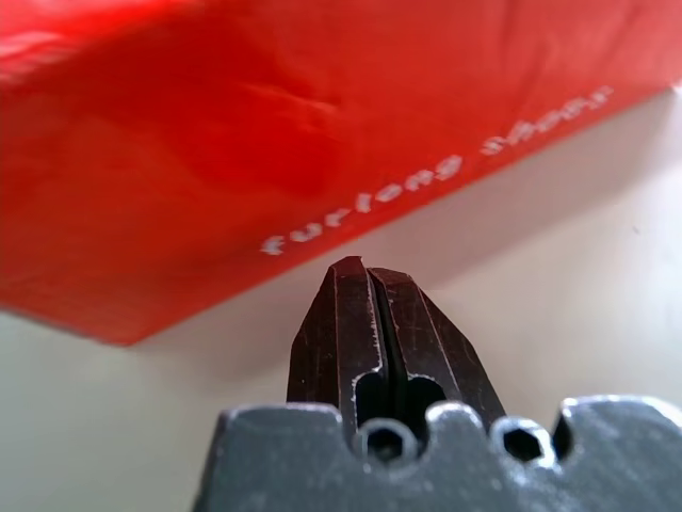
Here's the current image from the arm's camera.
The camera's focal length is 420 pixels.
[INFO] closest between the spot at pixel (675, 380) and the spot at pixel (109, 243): the spot at pixel (109, 243)
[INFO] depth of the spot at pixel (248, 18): 64 mm
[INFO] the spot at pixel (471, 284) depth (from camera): 112 mm
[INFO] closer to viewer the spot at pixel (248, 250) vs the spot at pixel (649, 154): the spot at pixel (248, 250)
